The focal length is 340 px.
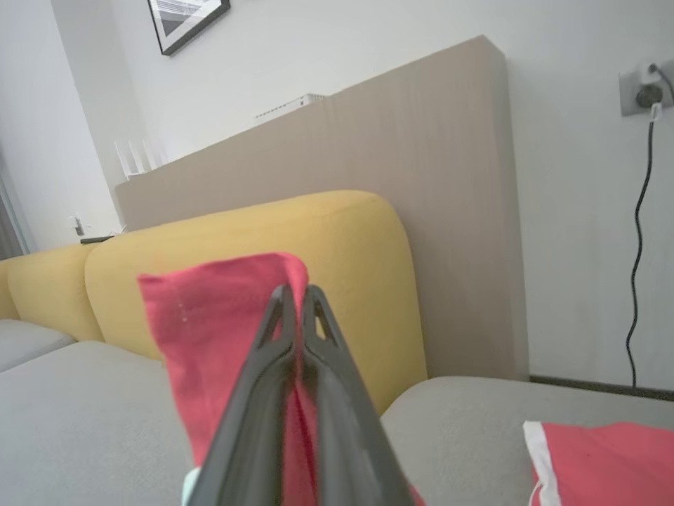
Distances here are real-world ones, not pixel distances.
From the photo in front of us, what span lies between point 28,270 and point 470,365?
1962mm

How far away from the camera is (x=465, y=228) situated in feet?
2.36

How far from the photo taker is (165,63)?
137.7 centimetres

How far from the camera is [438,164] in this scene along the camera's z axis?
2.321 ft

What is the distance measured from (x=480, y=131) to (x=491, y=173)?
79mm

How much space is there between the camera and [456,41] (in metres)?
0.81

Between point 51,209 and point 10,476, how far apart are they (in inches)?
75.93

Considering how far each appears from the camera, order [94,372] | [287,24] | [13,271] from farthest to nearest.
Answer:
[13,271] > [287,24] > [94,372]

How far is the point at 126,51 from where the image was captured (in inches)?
58.50

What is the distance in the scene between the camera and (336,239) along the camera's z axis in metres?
0.60

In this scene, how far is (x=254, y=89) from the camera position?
3.876 feet

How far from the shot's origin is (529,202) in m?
0.82

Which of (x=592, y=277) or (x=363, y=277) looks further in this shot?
(x=592, y=277)

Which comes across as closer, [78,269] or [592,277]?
[592,277]

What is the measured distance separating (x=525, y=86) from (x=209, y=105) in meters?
1.07

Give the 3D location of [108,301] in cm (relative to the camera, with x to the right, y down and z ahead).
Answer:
(-77.7, 16.3, 107.5)

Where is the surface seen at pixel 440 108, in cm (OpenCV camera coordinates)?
(19.1, -26.9, 67.4)

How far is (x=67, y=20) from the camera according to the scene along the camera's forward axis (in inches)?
51.75

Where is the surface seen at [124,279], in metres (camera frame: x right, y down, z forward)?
(-0.649, 0.080, 0.977)

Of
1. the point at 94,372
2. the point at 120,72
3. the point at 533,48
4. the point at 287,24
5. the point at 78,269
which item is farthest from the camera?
the point at 120,72

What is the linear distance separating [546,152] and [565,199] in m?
0.11

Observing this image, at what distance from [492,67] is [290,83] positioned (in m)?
0.65

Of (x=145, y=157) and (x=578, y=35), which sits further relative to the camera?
(x=145, y=157)
